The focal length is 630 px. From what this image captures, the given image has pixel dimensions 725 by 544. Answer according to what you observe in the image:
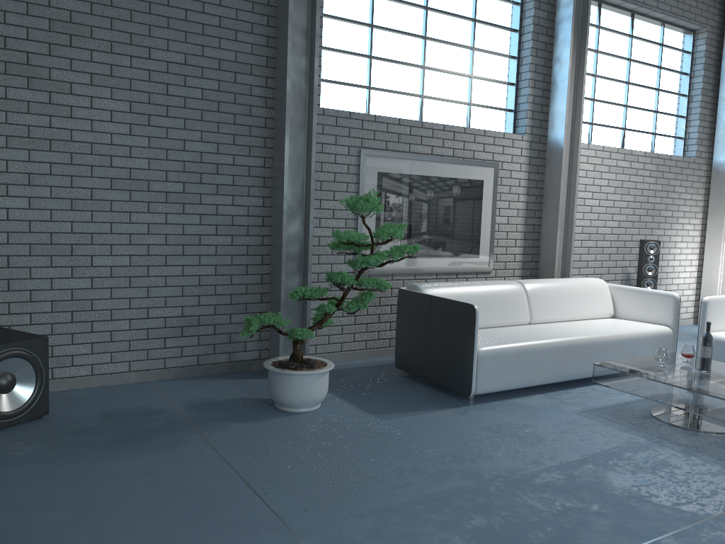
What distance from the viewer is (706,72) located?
7358 millimetres

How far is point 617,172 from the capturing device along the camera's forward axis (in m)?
6.70

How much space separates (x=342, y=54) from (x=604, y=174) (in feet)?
10.5

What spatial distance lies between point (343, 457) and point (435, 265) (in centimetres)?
269

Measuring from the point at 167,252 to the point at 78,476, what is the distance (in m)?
1.84

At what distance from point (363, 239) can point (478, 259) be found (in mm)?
2351

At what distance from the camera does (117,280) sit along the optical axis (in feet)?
13.7

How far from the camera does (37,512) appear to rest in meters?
2.46

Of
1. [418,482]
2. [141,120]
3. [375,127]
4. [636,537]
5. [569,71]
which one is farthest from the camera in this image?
[569,71]

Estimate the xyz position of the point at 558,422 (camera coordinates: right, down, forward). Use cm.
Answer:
(119, 91, 380)

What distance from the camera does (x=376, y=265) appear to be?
3724 mm

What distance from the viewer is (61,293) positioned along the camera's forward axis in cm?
399

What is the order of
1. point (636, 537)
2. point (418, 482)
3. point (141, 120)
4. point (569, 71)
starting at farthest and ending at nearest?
point (569, 71) > point (141, 120) > point (418, 482) > point (636, 537)

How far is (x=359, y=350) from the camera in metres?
5.22

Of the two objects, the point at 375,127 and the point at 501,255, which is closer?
the point at 375,127

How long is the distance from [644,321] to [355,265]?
303 centimetres

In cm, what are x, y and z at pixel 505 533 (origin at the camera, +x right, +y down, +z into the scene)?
(56, 102, 244)

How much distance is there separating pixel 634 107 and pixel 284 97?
4509 mm

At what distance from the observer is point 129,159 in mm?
4124

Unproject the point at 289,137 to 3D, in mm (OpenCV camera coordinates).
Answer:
(-516, -960, 4467)

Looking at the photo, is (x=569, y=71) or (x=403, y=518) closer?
(x=403, y=518)

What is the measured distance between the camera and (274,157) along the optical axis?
4.52 m

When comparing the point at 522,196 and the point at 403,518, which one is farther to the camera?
the point at 522,196
